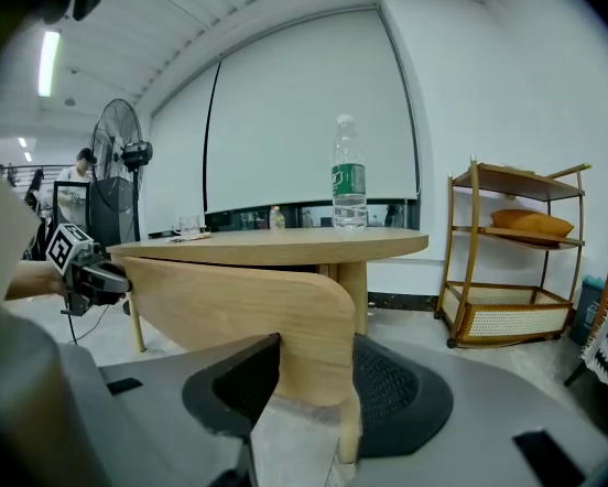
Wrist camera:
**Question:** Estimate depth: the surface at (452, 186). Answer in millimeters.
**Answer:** About 595 millimeters from the camera.

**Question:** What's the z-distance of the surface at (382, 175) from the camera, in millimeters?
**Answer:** About 933 millimeters.

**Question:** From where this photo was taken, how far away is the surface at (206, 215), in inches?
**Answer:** Close to 60.5 inches.

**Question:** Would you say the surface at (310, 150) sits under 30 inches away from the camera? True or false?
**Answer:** false

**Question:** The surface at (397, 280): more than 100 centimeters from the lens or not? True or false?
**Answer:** false

